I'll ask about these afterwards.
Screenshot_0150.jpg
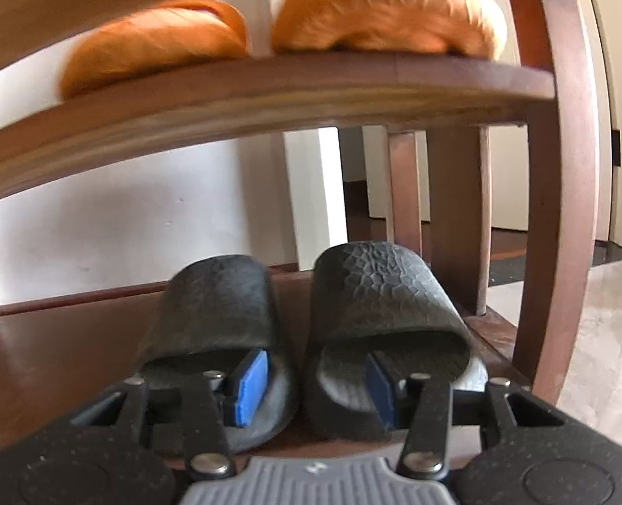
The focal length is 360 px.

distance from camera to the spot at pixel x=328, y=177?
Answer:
About 50.2 cm
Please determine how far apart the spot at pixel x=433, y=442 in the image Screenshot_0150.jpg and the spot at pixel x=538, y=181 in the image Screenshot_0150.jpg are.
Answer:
About 18.0 cm
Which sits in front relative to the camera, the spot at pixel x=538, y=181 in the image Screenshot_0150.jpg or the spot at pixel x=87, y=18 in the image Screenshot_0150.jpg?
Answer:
The spot at pixel x=538, y=181 in the image Screenshot_0150.jpg
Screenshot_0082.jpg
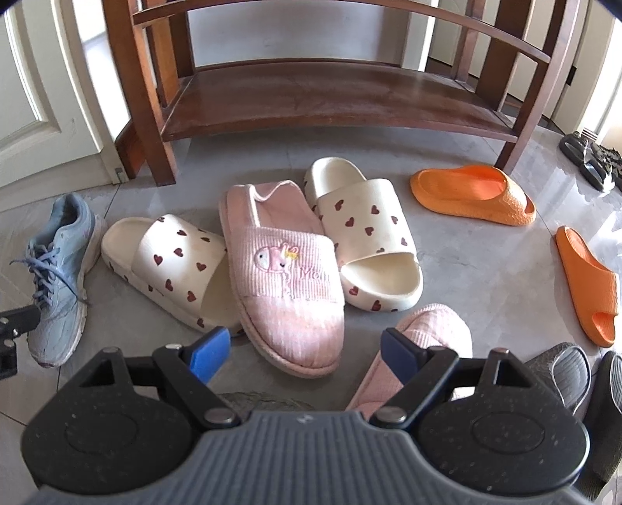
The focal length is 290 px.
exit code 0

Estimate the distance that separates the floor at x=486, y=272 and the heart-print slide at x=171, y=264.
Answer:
About 40.8 cm
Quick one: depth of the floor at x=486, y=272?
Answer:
About 37.0 cm
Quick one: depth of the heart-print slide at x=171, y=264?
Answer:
About 26.0 cm
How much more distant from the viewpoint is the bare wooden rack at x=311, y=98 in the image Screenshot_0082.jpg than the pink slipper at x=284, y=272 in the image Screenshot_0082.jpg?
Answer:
About 17.0 cm
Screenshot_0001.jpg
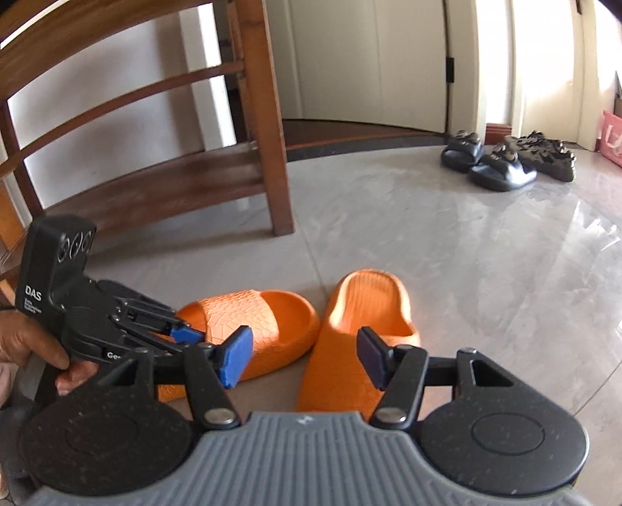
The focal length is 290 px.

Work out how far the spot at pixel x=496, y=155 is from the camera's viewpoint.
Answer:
About 59.1 cm
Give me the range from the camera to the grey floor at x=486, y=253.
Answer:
About 41.5 cm
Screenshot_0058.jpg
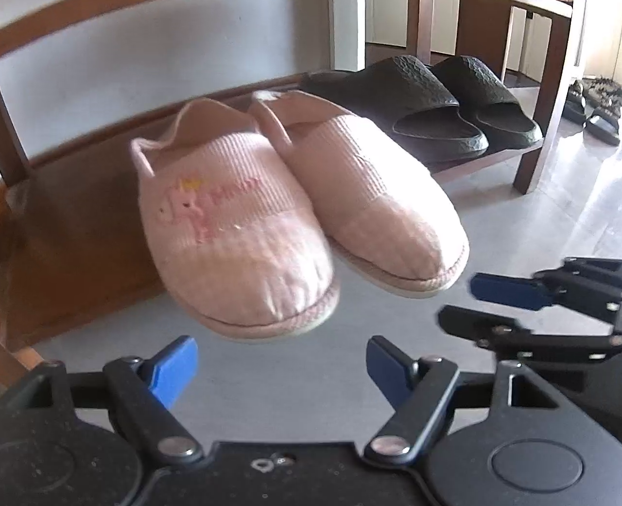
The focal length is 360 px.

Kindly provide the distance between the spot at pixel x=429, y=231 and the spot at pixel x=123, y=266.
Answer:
About 21.2 cm
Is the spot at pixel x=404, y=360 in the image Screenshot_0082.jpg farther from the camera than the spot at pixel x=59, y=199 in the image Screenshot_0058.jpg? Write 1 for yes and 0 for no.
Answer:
0
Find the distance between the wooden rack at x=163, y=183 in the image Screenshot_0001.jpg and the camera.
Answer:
About 50.8 cm
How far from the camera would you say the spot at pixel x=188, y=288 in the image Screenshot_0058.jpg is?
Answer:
About 19.4 cm
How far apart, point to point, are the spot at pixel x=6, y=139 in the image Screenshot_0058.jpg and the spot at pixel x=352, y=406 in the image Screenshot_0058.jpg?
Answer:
About 48.9 cm
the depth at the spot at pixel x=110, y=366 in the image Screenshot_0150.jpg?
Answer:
About 27.9 cm
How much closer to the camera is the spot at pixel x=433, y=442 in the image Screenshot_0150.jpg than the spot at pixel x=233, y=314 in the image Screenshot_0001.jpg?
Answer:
22.4 cm
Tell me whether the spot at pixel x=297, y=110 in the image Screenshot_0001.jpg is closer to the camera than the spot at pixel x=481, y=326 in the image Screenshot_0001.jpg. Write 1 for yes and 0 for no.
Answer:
0
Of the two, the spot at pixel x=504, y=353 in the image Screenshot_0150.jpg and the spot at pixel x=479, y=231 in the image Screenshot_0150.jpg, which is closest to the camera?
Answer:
The spot at pixel x=504, y=353 in the image Screenshot_0150.jpg
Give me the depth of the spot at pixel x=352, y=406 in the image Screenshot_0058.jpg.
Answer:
About 28.2 cm
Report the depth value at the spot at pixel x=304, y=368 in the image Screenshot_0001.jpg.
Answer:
About 29.9 cm
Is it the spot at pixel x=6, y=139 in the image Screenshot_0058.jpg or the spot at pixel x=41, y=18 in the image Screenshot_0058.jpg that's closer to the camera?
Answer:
The spot at pixel x=41, y=18 in the image Screenshot_0058.jpg
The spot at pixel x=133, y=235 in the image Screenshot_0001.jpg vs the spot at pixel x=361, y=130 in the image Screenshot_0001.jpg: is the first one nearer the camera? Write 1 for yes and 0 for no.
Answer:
1
